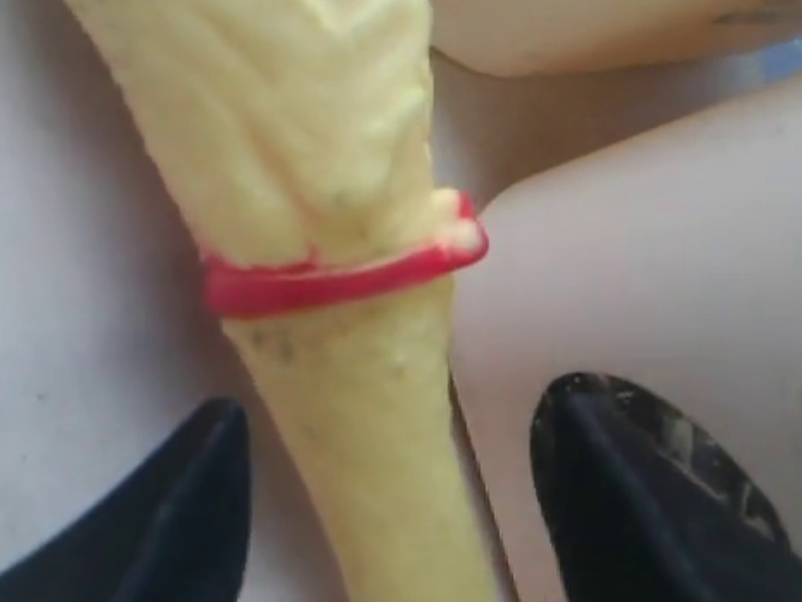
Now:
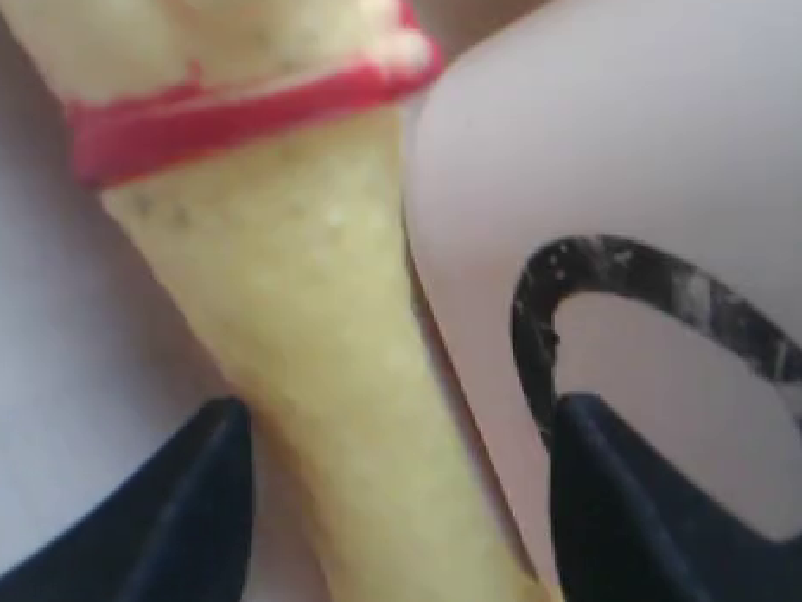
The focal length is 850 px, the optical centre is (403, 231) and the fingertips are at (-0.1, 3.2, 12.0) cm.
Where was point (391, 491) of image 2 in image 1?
[426, 580]
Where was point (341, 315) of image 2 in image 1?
[400, 436]
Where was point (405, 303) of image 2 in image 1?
[447, 428]
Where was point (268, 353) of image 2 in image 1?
[342, 462]
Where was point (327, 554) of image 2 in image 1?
out of view
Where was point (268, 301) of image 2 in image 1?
[345, 420]
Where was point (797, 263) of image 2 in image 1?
[758, 422]
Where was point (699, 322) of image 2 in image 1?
[682, 458]
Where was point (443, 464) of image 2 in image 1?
[467, 562]
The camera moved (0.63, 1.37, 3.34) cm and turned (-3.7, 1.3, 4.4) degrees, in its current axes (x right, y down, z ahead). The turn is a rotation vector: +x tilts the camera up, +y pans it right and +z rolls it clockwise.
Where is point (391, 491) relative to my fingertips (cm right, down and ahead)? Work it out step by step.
Match in image 1: (426, 580)
Lens distortion: small
Corrected for the turn = (426, 580) rotated by (3.7, -1.3, -4.4) degrees = (430, 515)
Shift in x = 430 - 391 = 39 px
Pixels from centre = 430 - 403 = 27 px
Depth = (focal length · move right - pixels from centre · move ahead) / shift = (850 · 0.63 - 27 · 3.34) / 39 = (535.5 - 90.18) / 39 = 445.32 / 39 = 11.4 cm
Right of the camera = (x - centre x) · depth / focal length = (391 - 403) · 11.4 / 850 = -0.2 cm
Down from the camera = (y - centre y) · depth / focal length = (491 - 231) · 11.4 / 850 = 3.5 cm
Offset = (right, down, depth) - fingertips = (-0.2, 3.5, 11.4) - (-0.1, 3.2, 12.0) = (-0.1, 0.3, -0.6) cm
Is that point where the fingertips would close? yes
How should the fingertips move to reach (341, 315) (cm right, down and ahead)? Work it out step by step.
Match in image 1: (400, 436)
Lens distortion: small
Corrected for the turn = (400, 436) rotated by (3.7, -1.3, -4.4) degrees = (394, 379)
Shift in y = 379 - 315 = 64 px
Pixels from centre = 379 - 231 = 148 px
Depth = (focal length · move down - pixels from centre · move ahead) / shift = (850 · 1.37 - 148 · 3.34) / 64 = (1164.5 - 494.32) / 64 = 670.18 / 64 = 10.5 cm
Right of the camera = (x - centre x) · depth / focal length = (341 - 403) · 10.5 / 850 = -0.8 cm
Down from the camera = (y - centre y) · depth / focal length = (315 - 231) · 10.5 / 850 = 1.0 cm
Offset = (right, down, depth) - fingertips = (-0.8, 1.0, 10.5) - (-0.1, 3.2, 12.0) = (-0.7, -2.2, -1.5) cm
Is that point where the fingertips would close? no
